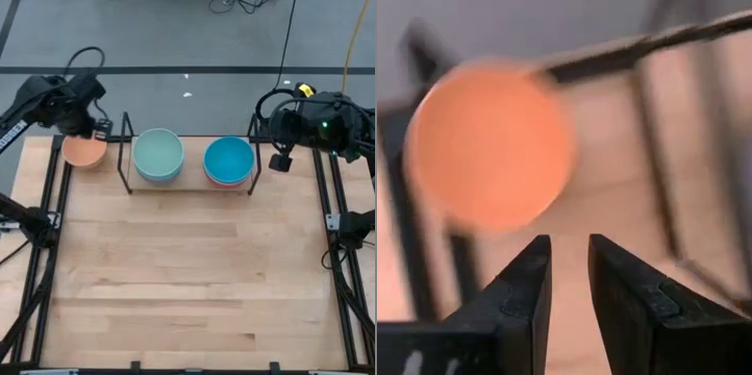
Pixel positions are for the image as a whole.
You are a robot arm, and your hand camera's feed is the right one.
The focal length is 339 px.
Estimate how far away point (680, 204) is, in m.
0.300
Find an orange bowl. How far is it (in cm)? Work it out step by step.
Position in the image: (489, 145)
Edges: (435, 208), (547, 84)
Size in pixels = √((547 - 435)² + (208 - 84)²) = 167 px
Real size ≈ 14.4 cm
Distance = focal length · real size / size in pixels = 339 · 14.4 / 167 = 29.2 cm
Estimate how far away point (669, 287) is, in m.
0.069
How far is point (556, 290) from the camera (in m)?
0.352
